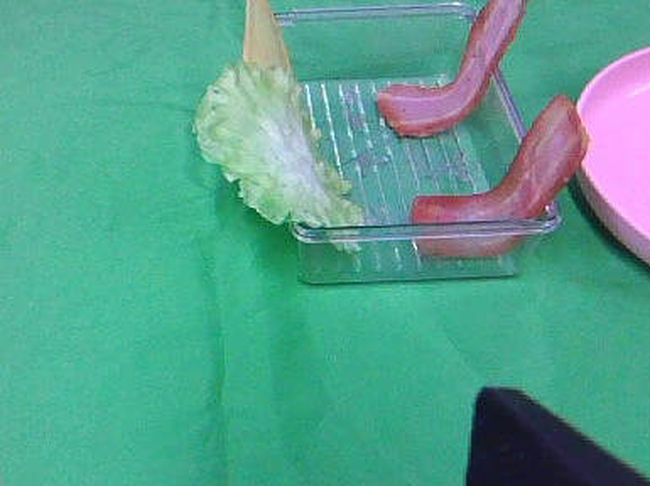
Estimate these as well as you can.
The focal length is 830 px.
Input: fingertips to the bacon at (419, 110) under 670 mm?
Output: Yes.
